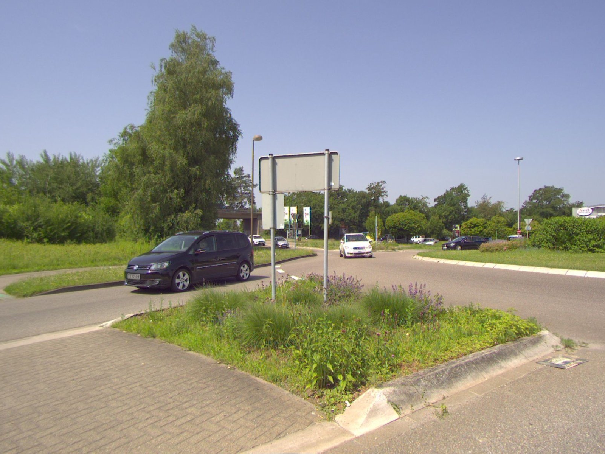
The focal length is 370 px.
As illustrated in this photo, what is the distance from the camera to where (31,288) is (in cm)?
980

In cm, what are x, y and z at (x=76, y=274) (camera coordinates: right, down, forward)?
(-807, 161, 1305)

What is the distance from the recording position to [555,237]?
61.6 ft

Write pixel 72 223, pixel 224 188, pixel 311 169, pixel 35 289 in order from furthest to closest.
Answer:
pixel 224 188, pixel 72 223, pixel 35 289, pixel 311 169

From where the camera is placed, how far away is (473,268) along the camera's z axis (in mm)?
13156

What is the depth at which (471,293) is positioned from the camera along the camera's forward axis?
28.9 feet

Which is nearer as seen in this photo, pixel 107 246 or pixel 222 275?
pixel 222 275

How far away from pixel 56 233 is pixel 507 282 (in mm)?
26596

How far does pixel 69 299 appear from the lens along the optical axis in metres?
8.56

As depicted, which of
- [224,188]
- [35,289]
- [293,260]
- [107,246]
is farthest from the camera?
[224,188]

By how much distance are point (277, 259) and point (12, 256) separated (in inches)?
518

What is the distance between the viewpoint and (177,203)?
103 feet

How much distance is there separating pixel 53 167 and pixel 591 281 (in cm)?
7266

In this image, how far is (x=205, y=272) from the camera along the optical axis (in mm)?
10800

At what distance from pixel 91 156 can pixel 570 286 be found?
75.4 metres

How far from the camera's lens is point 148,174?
98.2 ft

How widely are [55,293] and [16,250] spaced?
41.7ft

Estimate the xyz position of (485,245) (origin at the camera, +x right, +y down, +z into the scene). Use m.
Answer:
(10.08, 0.99, 20.83)

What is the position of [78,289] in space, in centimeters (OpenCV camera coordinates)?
(-626, 168, 1017)

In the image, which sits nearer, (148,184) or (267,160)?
(267,160)

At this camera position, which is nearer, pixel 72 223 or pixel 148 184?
pixel 72 223

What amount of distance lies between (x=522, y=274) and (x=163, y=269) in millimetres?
10406

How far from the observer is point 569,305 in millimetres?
7348
